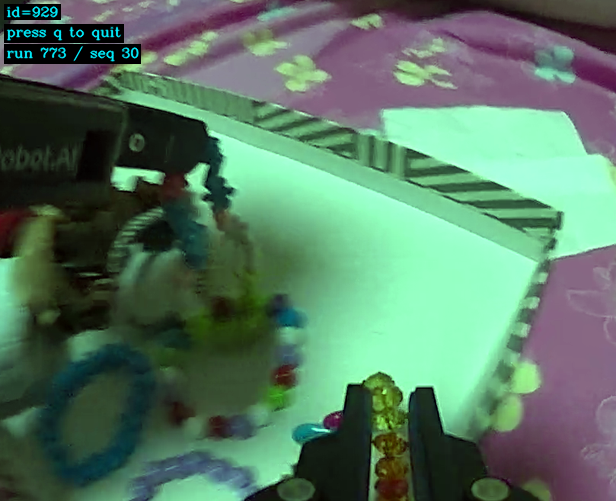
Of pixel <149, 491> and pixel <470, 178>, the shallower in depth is pixel <149, 491>.
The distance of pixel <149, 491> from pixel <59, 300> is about nine centimetres.
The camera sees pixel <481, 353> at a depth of eighteen centimetres.
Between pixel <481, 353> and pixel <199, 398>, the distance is twelve centimetres.
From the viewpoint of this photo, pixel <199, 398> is nineteen centimetres away.
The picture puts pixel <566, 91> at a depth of thirty-one centimetres.
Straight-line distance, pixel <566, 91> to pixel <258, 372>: thirty-one centimetres.
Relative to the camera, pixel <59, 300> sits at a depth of nineteen centimetres.
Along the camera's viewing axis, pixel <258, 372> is nineteen centimetres out.
